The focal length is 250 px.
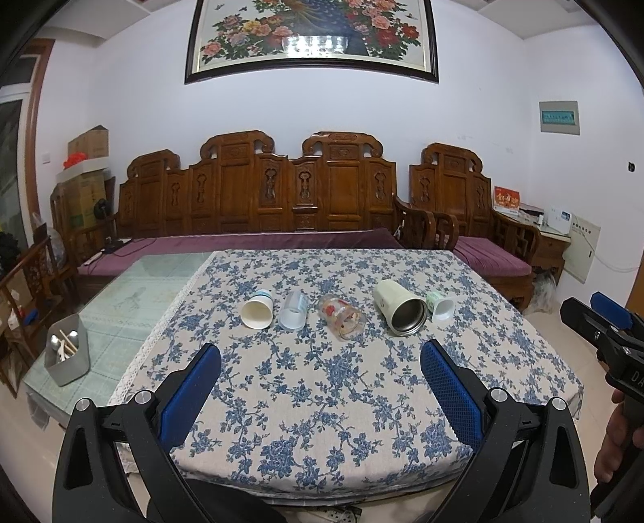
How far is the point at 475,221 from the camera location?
1.587 m

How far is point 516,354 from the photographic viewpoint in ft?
1.341

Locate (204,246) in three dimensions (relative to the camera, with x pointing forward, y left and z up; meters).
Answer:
(1.320, 0.677, 0.091)

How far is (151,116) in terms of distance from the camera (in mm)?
1342

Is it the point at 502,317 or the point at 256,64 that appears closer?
the point at 502,317

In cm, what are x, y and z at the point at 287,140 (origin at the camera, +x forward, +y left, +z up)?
(150.0, 22.8, 80.1)

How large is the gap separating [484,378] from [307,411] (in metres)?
0.341

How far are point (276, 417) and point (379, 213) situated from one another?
145.0 centimetres

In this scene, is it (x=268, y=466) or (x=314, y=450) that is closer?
(x=268, y=466)

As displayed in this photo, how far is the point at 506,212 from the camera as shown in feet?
4.936

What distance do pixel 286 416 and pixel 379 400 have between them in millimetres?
151

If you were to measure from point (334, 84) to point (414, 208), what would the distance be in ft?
3.286

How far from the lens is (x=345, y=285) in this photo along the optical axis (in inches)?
27.89

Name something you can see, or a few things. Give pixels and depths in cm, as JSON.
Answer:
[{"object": "blue-floral tablecloth", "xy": [322, 403], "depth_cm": 34.9}]

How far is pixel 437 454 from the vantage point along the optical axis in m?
0.247

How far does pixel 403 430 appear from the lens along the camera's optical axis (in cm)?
29.4

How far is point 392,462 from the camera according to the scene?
9.73 inches

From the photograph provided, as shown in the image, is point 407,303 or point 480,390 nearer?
point 480,390
